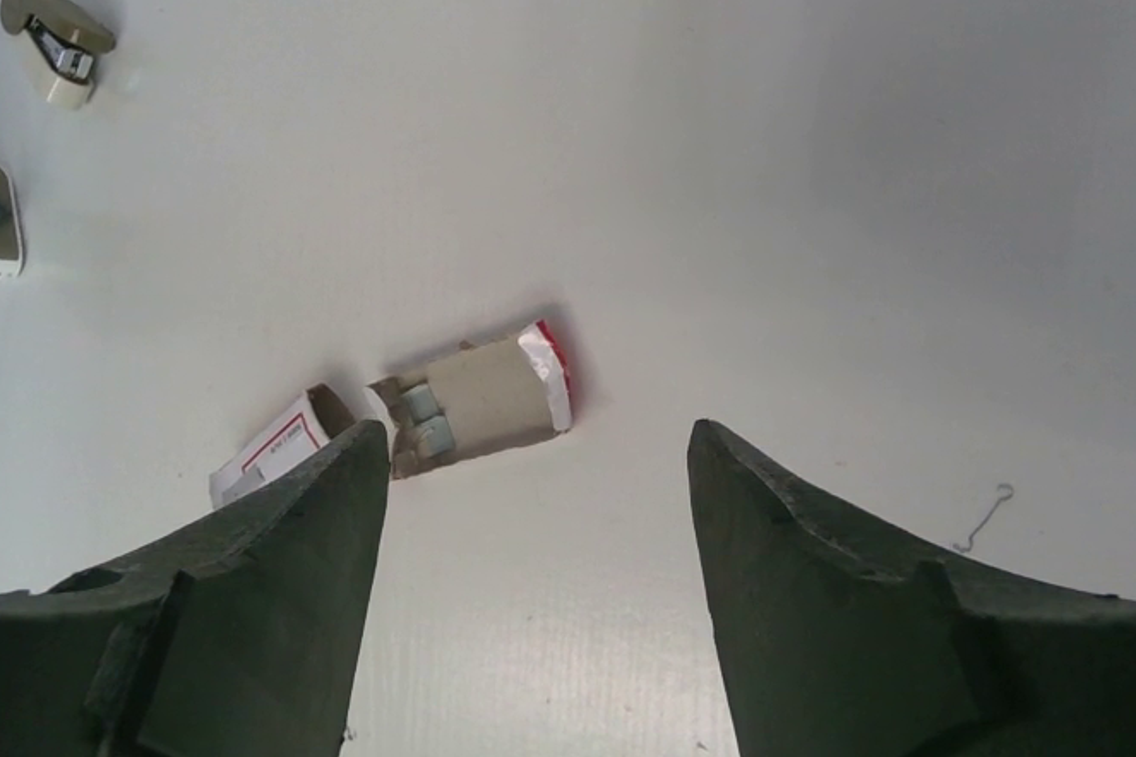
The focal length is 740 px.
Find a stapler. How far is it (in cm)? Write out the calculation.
Location: (62, 36)
Endpoints: (29, 76), (69, 0)
Size in the image = sqrt((69 - 29)**2 + (76 - 0)**2) = 86 px
Actual size ~ 4.3 cm
Distance = focal length * actual size / size in the image = 740 * 4.3 / 86 = 37.0 cm
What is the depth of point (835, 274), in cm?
20.1
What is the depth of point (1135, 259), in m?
0.17
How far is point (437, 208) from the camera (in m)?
0.27
